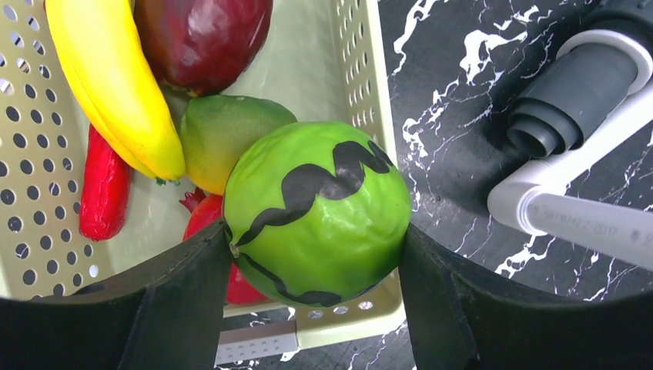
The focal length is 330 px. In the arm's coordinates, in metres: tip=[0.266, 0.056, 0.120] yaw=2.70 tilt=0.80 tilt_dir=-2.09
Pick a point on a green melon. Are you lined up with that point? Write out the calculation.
Green melon: at (308, 192)
Spot straight below the gripper: (315, 227)
Offset right in the picture ~ -0.005 m
Offset up in the picture ~ 0.020 m
Picture right, in the arm's axes = (cos(yaw), sin(yaw)) = (cos(2.70), sin(2.70)) = (-0.904, 0.427)
Picture up, in the arm's axes = (-sin(yaw), cos(yaw)) = (-0.427, -0.904)
Move = offset right * picture right + offset up * picture up = -0.005 * (-0.904, 0.427) + 0.020 * (-0.427, -0.904) = (-0.004, -0.020) m
Goal = tip + move = (0.266, 0.056) + (-0.004, -0.020) = (0.262, 0.036) m
Length of the move = sqrt((-0.004)**2 + (-0.020)**2) = 0.02040 m
Lined up (within 0.02 m)? 0.02040 >= 0.02, so no
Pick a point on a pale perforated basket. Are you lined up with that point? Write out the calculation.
Pale perforated basket: at (362, 92)
Spot straight below the gripper: (315, 227)
Offset right in the picture ~ 0.031 m
Offset up in the picture ~ 0.071 m
Picture right, in the arm's axes = (cos(yaw), sin(yaw)) = (cos(2.70), sin(2.70)) = (-0.904, 0.427)
Picture up, in the arm's axes = (-sin(yaw), cos(yaw)) = (-0.427, -0.904)
Move = offset right * picture right + offset up * picture up = 0.031 * (-0.904, 0.427) + 0.071 * (-0.427, -0.904) = (-0.058, -0.051) m
Goal = tip + move = (0.266, 0.056) + (-0.058, -0.051) = (0.208, 0.005) m
Length of the move = sqrt((-0.058)**2 + (-0.051)**2) = 0.077 m
Lined up (within 0.02 m)? 0.077 >= 0.02, so no
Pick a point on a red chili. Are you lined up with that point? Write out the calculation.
Red chili: at (105, 192)
Spot straight below the gripper: (315, 227)
Offset right in the picture ~ -0.130 m
Offset up in the picture ~ 0.010 m
Picture right, in the arm's axes = (cos(yaw), sin(yaw)) = (cos(2.70), sin(2.70)) = (-0.904, 0.427)
Picture up, in the arm's axes = (-sin(yaw), cos(yaw)) = (-0.427, -0.904)
Move = offset right * picture right + offset up * picture up = -0.130 * (-0.904, 0.427) + 0.010 * (-0.427, -0.904) = (0.113, -0.065) m
Goal = tip + move = (0.266, 0.056) + (0.113, -0.065) = (0.379, -0.009) m
Length of the move = sqrt(0.113**2 + (-0.065)**2) = 0.130 m
Lined up (within 0.02 m)? 0.130 >= 0.02, so no
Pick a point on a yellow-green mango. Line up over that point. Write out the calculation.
Yellow-green mango: at (223, 130)
Spot straight below the gripper: (315, 227)
Offset right in the picture ~ -0.046 m
Offset up in the picture ~ 0.046 m
Picture right, in the arm's axes = (cos(yaw), sin(yaw)) = (cos(2.70), sin(2.70)) = (-0.904, 0.427)
Picture up, in the arm's axes = (-sin(yaw), cos(yaw)) = (-0.427, -0.904)
Move = offset right * picture right + offset up * picture up = -0.046 * (-0.904, 0.427) + 0.046 * (-0.427, -0.904) = (0.022, -0.061) m
Goal = tip + move = (0.266, 0.056) + (0.022, -0.061) = (0.288, -0.005) m
Length of the move = sqrt(0.022**2 + (-0.061)**2) = 0.065 m
Lined up already (within 0.02 m)? 0.065 >= 0.02, so no
